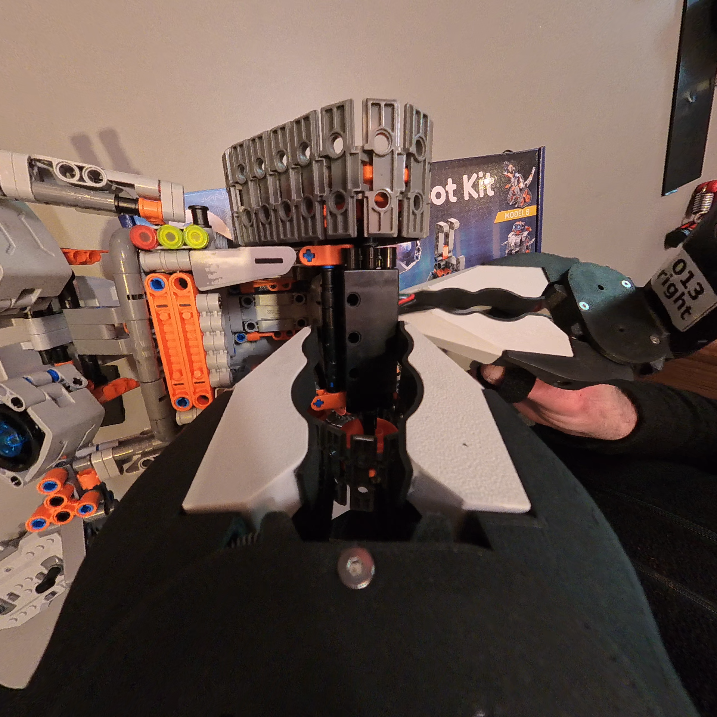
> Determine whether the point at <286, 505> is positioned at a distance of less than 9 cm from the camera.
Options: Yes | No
Yes
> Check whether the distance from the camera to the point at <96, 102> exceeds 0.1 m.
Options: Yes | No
Yes
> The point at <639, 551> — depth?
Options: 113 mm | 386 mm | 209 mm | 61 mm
209 mm
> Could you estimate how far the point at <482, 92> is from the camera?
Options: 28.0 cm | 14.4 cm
28.0 cm
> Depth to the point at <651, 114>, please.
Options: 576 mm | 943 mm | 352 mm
352 mm
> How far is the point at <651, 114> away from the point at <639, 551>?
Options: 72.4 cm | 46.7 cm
46.7 cm
